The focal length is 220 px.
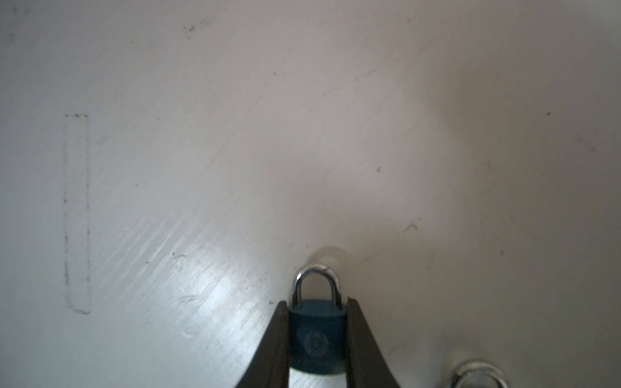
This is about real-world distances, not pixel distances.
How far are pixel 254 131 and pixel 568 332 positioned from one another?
0.549 ft

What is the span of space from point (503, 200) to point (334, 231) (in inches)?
3.09

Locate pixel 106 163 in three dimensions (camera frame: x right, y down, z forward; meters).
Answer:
(-0.101, -0.011, 0.104)

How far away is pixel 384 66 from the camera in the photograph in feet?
0.337

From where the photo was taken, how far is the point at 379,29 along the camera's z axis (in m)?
0.103

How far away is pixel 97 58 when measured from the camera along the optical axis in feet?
0.346

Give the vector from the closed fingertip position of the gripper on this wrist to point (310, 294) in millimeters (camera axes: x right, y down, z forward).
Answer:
(-3, -5, 5)

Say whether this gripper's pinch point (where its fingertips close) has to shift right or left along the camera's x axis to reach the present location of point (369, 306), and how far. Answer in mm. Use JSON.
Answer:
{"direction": "right", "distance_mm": 25}

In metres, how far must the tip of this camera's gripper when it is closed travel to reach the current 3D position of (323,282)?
0.012

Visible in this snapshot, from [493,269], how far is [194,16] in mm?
180

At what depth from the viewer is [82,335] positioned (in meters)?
0.102

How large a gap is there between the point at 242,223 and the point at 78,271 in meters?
0.081

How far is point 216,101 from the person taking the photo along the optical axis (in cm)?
10.3

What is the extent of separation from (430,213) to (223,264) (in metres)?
0.099

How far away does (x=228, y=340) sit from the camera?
0.101m

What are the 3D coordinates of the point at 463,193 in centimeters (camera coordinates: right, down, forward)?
(6.7, 0.2, 10.1)

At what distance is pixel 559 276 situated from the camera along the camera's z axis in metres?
0.099

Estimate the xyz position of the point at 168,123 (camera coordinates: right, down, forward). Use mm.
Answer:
(-71, -29, 103)

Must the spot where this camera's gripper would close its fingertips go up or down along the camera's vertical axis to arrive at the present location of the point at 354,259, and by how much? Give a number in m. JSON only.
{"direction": "up", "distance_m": 0.020}

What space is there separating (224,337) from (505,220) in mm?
139

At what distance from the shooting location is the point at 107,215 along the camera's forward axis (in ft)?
0.339

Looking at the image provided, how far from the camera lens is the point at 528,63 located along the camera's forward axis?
10.2 centimetres
